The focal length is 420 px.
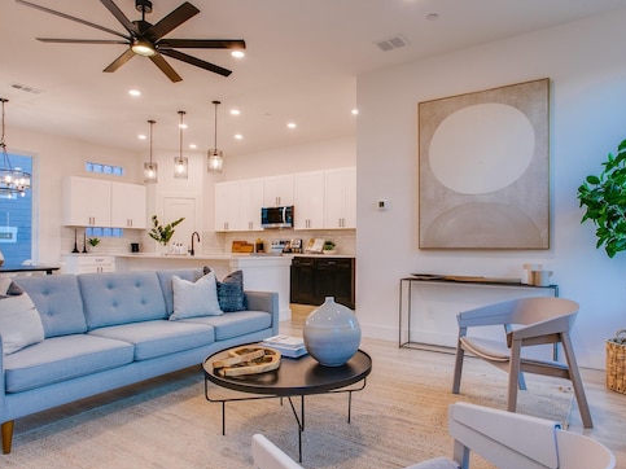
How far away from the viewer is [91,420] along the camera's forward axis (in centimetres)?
261

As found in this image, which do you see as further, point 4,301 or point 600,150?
point 600,150

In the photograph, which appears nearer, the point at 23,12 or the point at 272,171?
the point at 23,12

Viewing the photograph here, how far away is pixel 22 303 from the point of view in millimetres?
2651

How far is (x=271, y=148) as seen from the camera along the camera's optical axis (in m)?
8.73

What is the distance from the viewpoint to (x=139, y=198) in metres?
8.76

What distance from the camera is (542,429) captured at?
38.2 inches

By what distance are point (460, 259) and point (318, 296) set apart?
11.4ft

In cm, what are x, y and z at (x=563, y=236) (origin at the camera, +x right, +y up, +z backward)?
(231, -2, -377)

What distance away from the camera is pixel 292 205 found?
8.08 meters

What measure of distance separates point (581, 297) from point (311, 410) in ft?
8.74

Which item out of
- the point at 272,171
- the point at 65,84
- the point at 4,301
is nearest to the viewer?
the point at 4,301

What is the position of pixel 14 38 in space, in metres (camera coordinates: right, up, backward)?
(-2.92, 1.92, -4.29)

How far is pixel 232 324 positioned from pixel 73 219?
5.69 m

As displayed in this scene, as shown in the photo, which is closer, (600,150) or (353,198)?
(600,150)

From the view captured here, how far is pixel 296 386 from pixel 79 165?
25.8 feet

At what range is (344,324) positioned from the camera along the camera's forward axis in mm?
2240

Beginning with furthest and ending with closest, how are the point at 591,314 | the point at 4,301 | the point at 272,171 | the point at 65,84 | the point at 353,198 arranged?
the point at 272,171
the point at 353,198
the point at 65,84
the point at 591,314
the point at 4,301

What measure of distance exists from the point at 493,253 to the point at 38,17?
15.6 ft

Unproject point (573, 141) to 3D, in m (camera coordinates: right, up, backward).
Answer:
(2.38, 0.84, -3.74)

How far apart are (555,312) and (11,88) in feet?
22.0

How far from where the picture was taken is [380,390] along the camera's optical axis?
3.08 meters

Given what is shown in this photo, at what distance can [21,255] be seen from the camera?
297 inches
